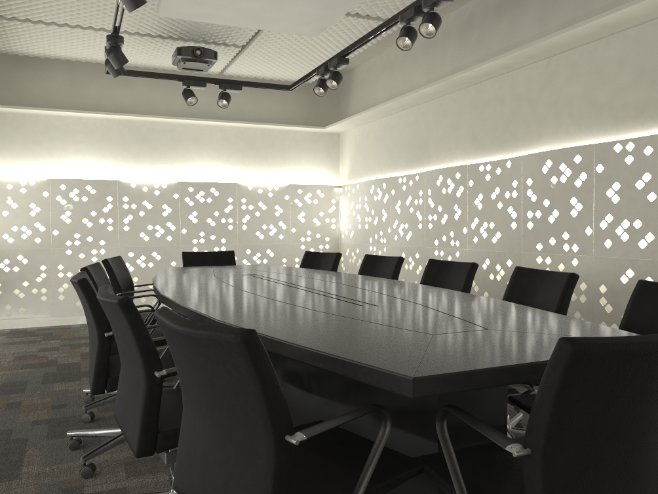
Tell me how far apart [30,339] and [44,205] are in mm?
1277

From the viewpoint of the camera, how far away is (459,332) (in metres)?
1.56

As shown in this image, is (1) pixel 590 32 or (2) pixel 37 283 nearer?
(1) pixel 590 32

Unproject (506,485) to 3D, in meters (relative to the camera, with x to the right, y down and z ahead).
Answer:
(0.38, 0.51, 1.24)

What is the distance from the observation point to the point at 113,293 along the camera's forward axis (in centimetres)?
190

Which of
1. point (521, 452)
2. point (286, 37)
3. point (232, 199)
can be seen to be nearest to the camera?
point (521, 452)

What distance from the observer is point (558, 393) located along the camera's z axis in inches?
38.2

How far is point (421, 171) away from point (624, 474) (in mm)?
4272

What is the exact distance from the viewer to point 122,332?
1648 millimetres

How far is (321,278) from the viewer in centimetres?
320

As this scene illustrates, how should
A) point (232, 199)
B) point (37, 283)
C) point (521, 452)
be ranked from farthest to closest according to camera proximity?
point (232, 199) → point (37, 283) → point (521, 452)

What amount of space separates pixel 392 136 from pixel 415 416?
4.40m

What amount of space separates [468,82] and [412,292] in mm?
2489

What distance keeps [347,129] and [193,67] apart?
2.14 metres

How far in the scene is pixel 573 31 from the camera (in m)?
3.24

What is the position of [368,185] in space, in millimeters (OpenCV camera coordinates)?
(405, -629, 5937)

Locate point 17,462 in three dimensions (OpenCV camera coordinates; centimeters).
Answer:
(-125, 87, 234)

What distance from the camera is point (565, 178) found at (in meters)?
3.65

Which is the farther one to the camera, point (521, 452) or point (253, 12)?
point (253, 12)

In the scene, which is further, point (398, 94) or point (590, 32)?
point (398, 94)

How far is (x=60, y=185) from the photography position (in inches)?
216

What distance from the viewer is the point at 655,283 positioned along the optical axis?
1.89m

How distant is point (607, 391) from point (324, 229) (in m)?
5.64
